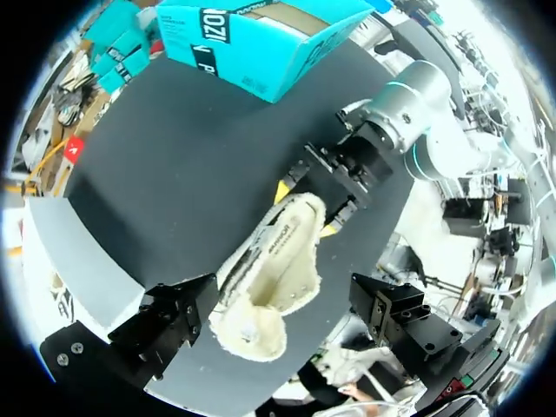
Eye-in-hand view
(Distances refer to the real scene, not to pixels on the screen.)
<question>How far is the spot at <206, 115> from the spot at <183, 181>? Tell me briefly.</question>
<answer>11.9 cm</answer>
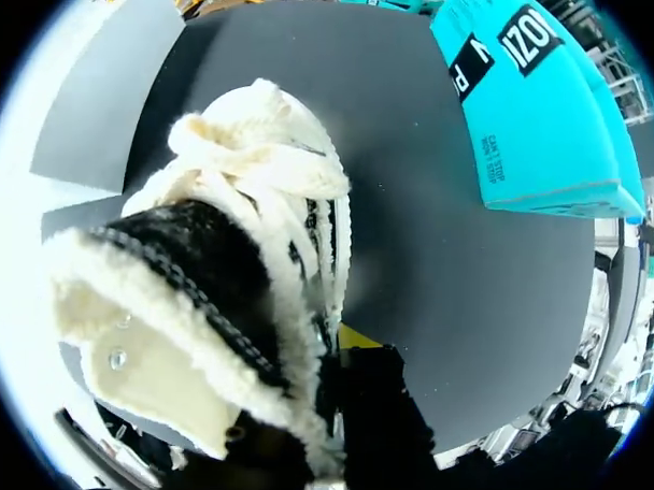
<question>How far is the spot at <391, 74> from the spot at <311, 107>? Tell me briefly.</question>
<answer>10.0 cm</answer>
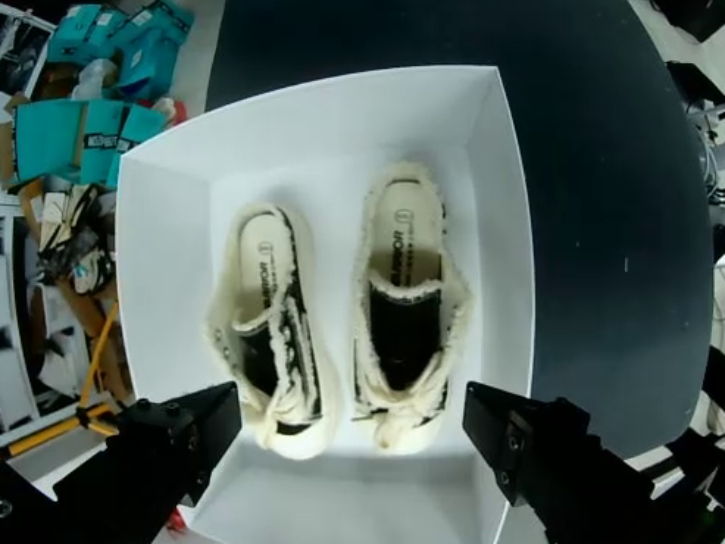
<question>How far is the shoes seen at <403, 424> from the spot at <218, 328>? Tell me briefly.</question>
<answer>17.1 cm</answer>
